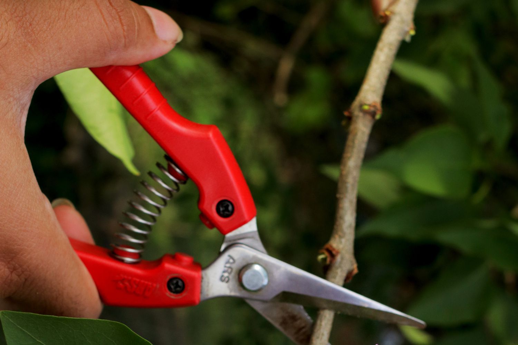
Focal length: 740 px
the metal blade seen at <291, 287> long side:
7.6 cm
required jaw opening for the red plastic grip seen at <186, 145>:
1.7 cm
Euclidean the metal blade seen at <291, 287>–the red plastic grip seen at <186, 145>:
5.9 cm
